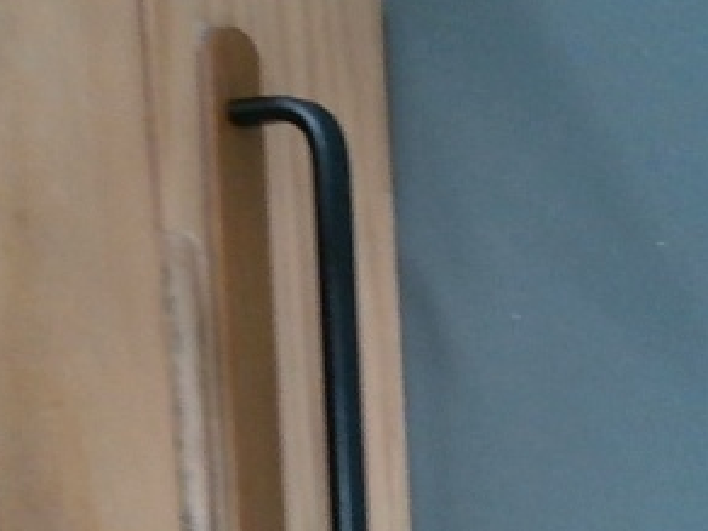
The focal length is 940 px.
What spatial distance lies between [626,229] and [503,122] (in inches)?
2.37

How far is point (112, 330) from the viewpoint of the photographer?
0.692 ft

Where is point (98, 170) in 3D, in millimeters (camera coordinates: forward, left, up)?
(208, 58, 22)

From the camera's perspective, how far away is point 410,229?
38.4 cm

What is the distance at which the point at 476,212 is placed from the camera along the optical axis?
1.221 feet

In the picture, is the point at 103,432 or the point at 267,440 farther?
the point at 267,440

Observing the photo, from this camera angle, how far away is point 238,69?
269 millimetres

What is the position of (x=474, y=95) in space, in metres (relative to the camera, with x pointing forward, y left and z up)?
(0.369, -0.045, 0.065)

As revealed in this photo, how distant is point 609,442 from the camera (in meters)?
0.360

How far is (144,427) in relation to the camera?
222 millimetres

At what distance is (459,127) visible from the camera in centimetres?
37.2

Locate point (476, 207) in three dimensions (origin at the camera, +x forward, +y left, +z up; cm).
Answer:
(37.2, -4.6, 2.3)

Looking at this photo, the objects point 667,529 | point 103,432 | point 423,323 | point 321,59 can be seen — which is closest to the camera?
point 103,432

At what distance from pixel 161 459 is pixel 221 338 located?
1.65 inches

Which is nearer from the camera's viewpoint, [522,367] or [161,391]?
[161,391]

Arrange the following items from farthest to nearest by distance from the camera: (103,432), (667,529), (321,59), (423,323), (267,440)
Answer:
(423,323) → (667,529) → (321,59) → (267,440) → (103,432)

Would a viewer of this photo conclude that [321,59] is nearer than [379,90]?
Yes

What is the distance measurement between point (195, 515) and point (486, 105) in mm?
201

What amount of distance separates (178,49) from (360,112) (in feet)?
0.402

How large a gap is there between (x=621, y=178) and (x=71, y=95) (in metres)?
0.217

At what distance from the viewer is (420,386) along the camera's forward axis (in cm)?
38.8

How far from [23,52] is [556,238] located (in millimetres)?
228

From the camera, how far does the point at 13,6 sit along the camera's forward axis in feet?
0.604
